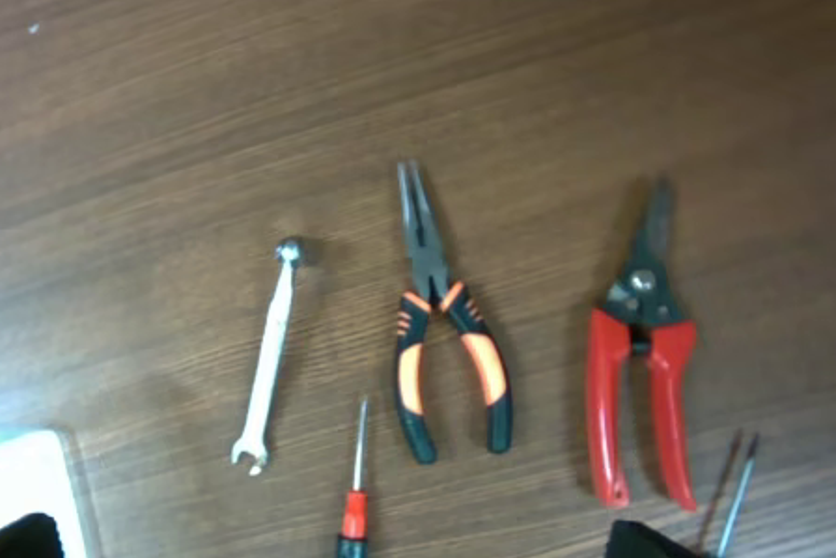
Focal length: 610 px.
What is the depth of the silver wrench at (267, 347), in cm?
32.9
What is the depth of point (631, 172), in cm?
33.6
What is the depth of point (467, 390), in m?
0.33
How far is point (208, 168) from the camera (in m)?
0.37
